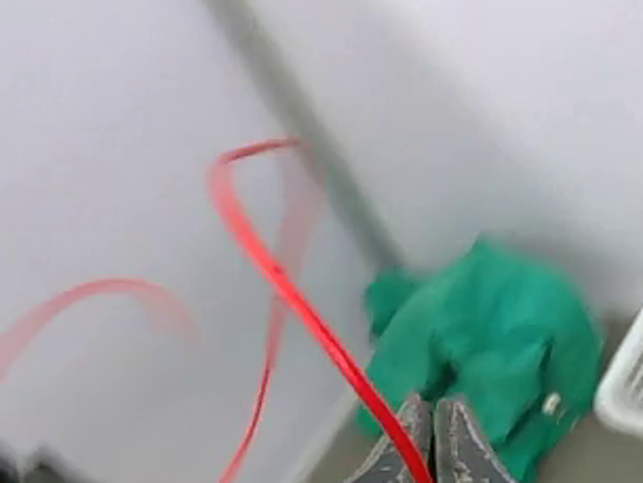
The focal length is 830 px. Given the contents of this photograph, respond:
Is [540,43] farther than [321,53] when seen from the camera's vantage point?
No

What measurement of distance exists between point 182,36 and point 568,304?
50.3cm

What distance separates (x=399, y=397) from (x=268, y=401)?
205 mm

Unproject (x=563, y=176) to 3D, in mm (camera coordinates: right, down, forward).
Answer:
(260, -71, 865)

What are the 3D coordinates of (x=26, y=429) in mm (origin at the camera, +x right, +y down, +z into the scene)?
(-278, 181, 828)

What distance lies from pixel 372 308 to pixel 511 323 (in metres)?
0.30

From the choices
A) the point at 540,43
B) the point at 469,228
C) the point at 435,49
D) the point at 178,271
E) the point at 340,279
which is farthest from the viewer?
the point at 340,279

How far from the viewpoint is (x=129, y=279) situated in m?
0.90

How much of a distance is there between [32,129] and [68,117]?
3.8 cm

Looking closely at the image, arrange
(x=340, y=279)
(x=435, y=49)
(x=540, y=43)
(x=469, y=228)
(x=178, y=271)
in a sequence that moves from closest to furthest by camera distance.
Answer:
1. (x=540, y=43)
2. (x=435, y=49)
3. (x=178, y=271)
4. (x=469, y=228)
5. (x=340, y=279)

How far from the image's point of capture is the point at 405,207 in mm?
1064

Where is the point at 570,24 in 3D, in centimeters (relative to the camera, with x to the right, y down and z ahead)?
(22.5, -19.7, 73.7)

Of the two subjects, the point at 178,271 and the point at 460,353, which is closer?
the point at 460,353

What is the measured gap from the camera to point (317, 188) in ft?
3.51

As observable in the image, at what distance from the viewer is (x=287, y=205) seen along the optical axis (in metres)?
1.04

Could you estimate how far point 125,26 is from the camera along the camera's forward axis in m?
0.90

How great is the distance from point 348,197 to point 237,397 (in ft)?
0.96

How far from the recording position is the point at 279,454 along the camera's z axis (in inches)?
40.09

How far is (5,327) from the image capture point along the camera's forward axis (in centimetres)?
81.8

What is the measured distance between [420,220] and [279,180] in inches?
7.29

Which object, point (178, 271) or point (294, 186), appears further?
point (294, 186)

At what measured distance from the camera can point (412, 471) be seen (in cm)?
10.5

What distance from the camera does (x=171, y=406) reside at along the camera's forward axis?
93.1 cm
